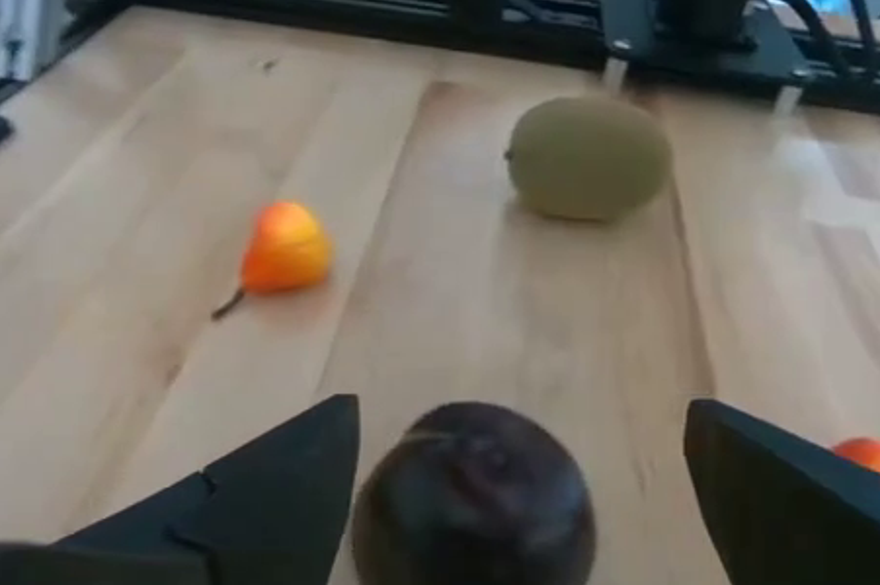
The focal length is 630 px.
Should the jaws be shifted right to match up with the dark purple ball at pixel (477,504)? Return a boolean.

false

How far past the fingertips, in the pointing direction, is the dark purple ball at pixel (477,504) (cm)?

1.1cm

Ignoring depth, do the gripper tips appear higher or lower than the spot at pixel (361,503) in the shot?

higher

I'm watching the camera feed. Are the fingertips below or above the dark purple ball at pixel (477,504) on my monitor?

above

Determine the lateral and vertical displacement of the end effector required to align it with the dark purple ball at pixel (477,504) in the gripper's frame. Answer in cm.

1.0cm left, 2.6cm down

